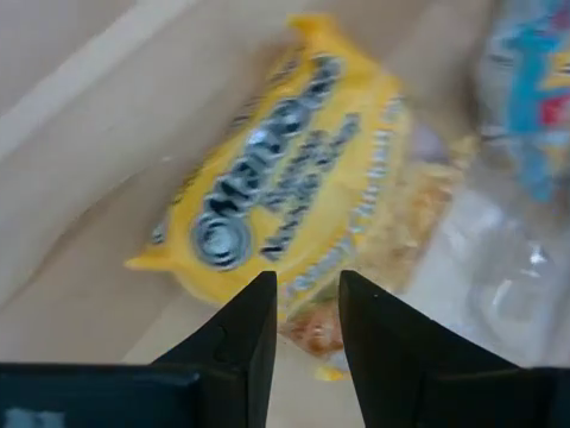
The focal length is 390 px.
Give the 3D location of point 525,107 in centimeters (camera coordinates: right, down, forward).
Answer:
(12.7, -5.6, 20.6)

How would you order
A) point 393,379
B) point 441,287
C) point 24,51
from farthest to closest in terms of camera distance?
point 441,287 → point 24,51 → point 393,379

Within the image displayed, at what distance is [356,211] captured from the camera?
0.539ft

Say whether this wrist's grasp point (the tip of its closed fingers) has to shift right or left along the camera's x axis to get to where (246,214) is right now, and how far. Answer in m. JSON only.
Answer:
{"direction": "left", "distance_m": 0.021}

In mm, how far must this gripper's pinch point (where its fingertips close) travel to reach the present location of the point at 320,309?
57

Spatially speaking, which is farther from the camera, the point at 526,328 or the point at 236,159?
the point at 526,328

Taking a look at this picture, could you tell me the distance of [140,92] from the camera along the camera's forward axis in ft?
0.504

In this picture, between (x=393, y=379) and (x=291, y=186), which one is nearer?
(x=393, y=379)

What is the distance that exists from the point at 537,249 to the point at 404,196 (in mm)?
200

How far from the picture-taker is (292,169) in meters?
0.152

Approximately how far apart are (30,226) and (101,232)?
0.97 inches

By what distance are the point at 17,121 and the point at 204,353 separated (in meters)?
0.124

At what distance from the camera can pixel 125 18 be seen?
0.488ft

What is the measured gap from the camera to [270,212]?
0.149 meters

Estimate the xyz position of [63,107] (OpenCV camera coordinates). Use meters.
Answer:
(-0.083, -0.040, 0.141)

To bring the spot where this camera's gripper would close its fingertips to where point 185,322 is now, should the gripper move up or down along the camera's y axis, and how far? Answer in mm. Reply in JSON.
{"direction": "down", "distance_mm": 29}

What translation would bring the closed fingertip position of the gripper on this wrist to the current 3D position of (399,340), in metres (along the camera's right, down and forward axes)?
(0.014, 0.002, -0.043)

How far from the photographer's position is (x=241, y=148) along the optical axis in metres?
0.144

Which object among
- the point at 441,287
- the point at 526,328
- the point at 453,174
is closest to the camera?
the point at 453,174

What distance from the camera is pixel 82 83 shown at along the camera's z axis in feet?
0.470

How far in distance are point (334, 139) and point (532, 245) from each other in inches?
9.09

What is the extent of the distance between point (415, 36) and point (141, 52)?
15.6 cm

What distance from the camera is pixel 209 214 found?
14.1cm

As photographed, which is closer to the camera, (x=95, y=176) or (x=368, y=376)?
(x=368, y=376)

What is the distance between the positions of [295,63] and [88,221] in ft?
0.344

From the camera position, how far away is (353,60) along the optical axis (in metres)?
0.163

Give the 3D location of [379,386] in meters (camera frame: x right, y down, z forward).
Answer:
(0.018, 0.034, 0.076)
